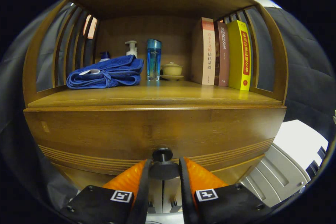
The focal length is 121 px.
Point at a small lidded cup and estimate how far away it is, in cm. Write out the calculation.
Location: (172, 68)
Edges: (161, 71), (182, 71)
Apparent span = 182 - 161 = 21 px
True span ≈ 7.4 cm
Depth = focal length * true span / apparent span = 121 * 7.4 / 21 = 42.6 cm
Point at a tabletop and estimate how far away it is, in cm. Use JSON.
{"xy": [160, 95], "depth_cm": 16.9}
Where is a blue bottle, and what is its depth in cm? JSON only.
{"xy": [153, 59], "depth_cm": 41.0}
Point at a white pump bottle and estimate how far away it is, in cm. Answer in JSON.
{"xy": [131, 48], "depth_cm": 40.4}
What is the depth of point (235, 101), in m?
0.162
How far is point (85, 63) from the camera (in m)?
0.360
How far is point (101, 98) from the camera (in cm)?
15.2
